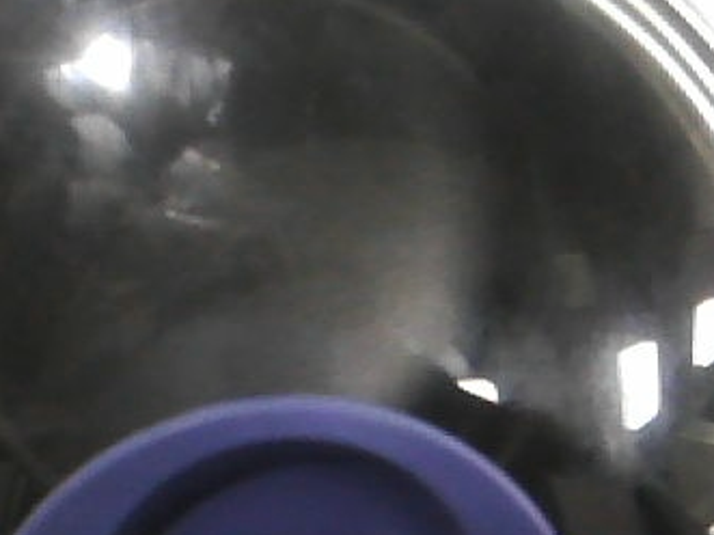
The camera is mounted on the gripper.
estimated 3D distance, the spot at pixel [98, 527] to the spot at pixel [352, 505]:
22 mm
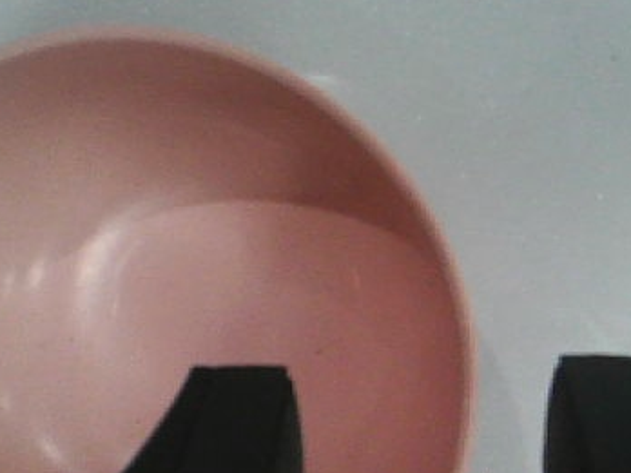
estimated 3D distance, the spot at pixel [492, 118] to the spot at pixel [203, 225]:
76 mm
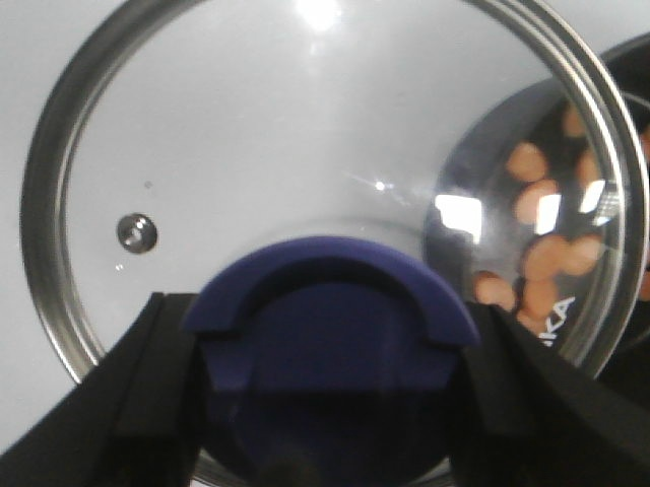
estimated 3D distance, the spot at pixel [44, 380] to the spot at pixel [355, 456]:
229 mm
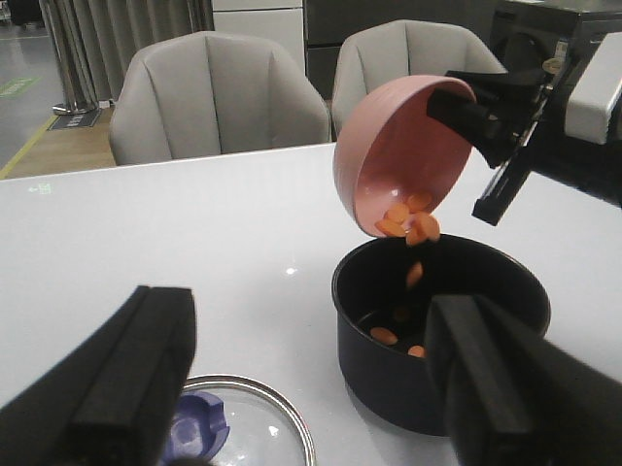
estimated 3D distance, the spot at pixel [294, 415] to the spot at pixel [358, 95]:
896 mm
